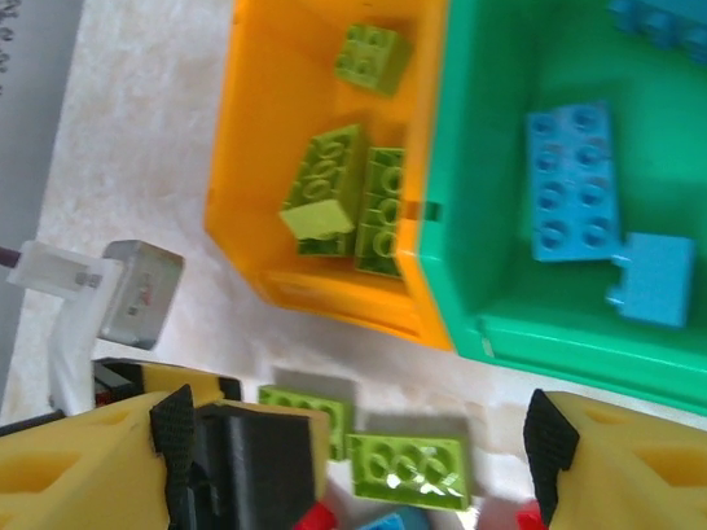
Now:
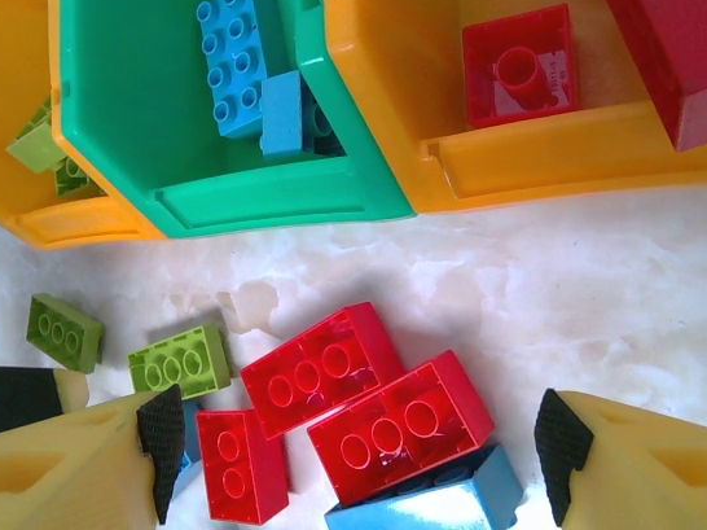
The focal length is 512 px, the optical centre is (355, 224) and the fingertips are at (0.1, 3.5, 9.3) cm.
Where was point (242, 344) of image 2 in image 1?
[492, 464]
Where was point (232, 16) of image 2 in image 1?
[580, 139]
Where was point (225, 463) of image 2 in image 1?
out of view
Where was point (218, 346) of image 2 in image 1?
[464, 461]
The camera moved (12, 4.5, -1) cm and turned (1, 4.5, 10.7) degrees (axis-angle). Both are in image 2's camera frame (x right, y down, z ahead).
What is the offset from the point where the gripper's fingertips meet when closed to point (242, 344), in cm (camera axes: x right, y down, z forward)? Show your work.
Same point in image 1: (492, 464)
Lens distortion: small
Corrected for the turn = (492, 464) rotated by (-1, -4.5, -10.7) degrees = (493, 444)
Disparity in x = 493 - 242 = 251 px
Pixels from centre = 493 - 355 = 138 px
Depth = (focal length * move right - pixels from centre * move ahead) / disparity = (512 * 12 - 138 * (-1)) / 251 = (6144 - (-138)) / 251 = 6282 / 251 = 25.0 cm
Right of the camera = (x - centre x) * depth / focal length = (242 - 355) * 25.0 / 512 = -5.5 cm
Down from the camera = (y - centre y) * depth / focal length = (344 - 224) * 25.0 / 512 = 5.9 cm
From the fingertips = (right, down, depth) - fingertips = (-5.5, 5.9, 25.0) - (0.1, 3.5, 9.3) = (-5.6, 2.4, 15.7) cm
Between the fingers? no
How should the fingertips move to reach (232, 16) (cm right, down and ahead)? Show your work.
Same point in image 1: (580, 139)
Lens distortion: small
Corrected for the turn = (580, 139) rotated by (-1, -4.5, -10.7) degrees = (515, 115)
Disparity in x = 515 - 232 = 283 px
Pixels from centre = 515 - 355 = 160 px
Depth = (focal length * move right - pixels from centre * move ahead) / disparity = (512 * 12 - 160 * (-1)) / 283 = (6144 - (-160)) / 283 = 6304 / 283 = 22.3 cm
Right of the camera = (x - centre x) * depth / focal length = (232 - 355) * 22.3 / 512 = -5.4 cm
Down from the camera = (y - centre y) * depth / focal length = (16 - 224) * 22.3 / 512 = -9.1 cm
From the fingertips = (right, down, depth) - fingertips = (-5.4, -9.1, 22.3) - (0.1, 3.5, 9.3) = (-5.5, -12.6, 13.0) cm
Between the fingers? no
